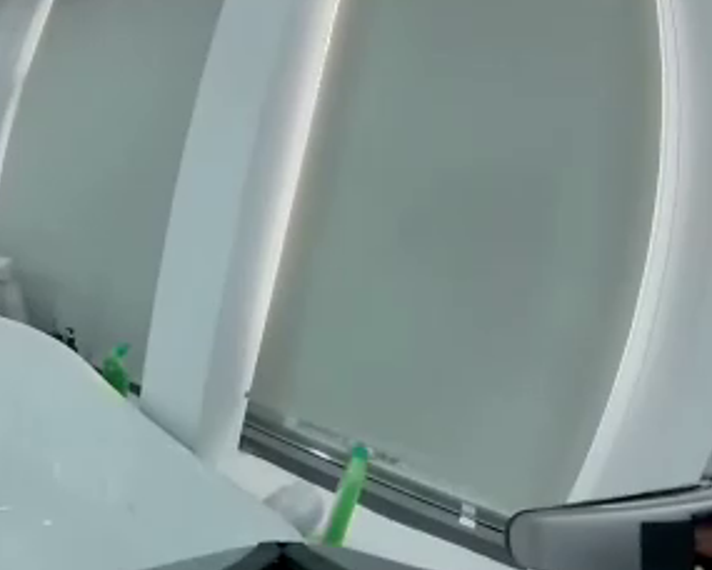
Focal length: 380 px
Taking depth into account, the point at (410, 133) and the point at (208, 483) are 32.7 in apart.
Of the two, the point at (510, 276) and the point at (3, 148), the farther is the point at (3, 148).
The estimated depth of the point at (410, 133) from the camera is 32.7 in.
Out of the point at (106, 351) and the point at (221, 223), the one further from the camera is the point at (106, 351).
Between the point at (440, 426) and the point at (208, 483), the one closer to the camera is the point at (208, 483).
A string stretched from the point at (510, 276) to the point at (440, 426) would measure 13.0 in.
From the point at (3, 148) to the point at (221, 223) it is 63.2 in.
